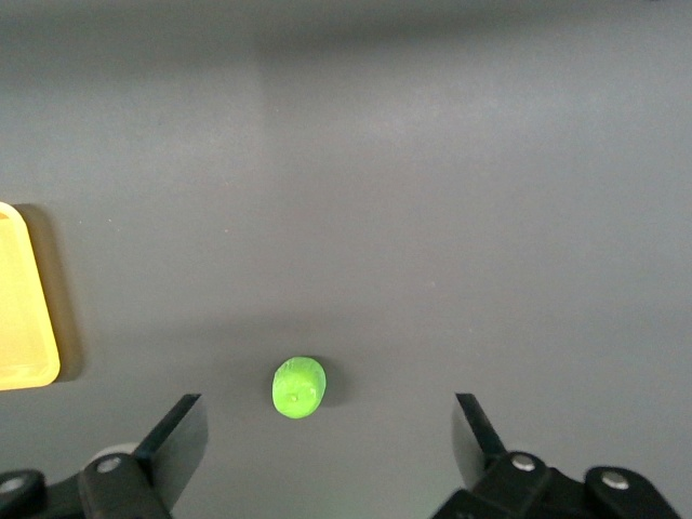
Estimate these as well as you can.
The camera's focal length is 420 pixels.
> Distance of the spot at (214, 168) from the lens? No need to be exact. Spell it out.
Fifty-six centimetres
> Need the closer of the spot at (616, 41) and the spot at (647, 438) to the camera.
The spot at (616, 41)
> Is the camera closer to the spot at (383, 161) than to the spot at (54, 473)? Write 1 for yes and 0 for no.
1
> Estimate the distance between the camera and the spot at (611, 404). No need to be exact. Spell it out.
Sixty centimetres
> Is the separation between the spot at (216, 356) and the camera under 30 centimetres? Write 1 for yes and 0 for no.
0
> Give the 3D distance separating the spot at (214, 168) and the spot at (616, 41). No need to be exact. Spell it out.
Fifty-three centimetres
